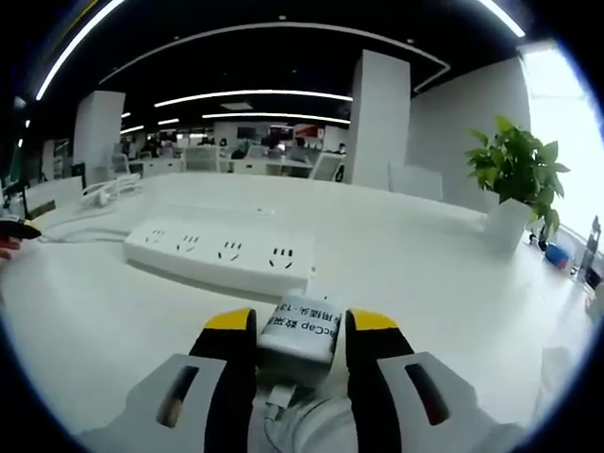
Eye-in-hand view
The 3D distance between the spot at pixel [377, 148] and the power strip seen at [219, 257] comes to 2.93 m.
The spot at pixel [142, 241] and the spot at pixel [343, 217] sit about 0.37 m from each other.
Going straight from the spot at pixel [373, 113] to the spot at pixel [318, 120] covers 2.43 m.
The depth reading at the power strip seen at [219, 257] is 0.16 m.
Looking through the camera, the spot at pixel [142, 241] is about 0.16 m away.
